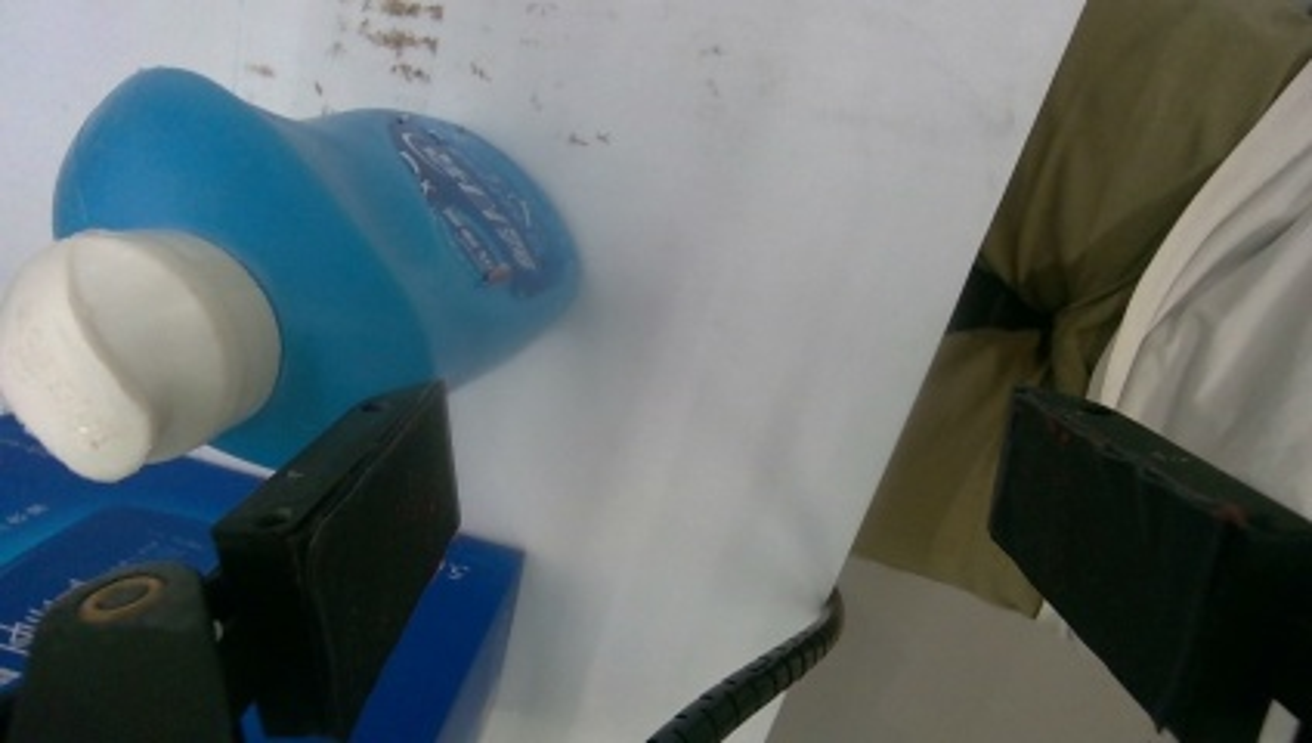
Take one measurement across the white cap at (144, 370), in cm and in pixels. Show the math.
Physical size ≈ 3.1 cm
Opposite edges: (89, 233), (178, 454)
Apparent size = √((178 - 89)² + (454 - 233)²) = 238 px
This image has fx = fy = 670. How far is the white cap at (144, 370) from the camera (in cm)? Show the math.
Distance = focal length × physical size / apparent size = 670 × 3.1 / 238 = 8.7 cm
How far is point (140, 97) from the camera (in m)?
0.116
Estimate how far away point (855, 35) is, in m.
0.245
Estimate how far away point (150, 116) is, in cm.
11.3
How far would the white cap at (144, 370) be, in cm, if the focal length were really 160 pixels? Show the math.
Distance = focal length × physical size / apparent size = 160 × 3.1 / 238 = 2.1 cm
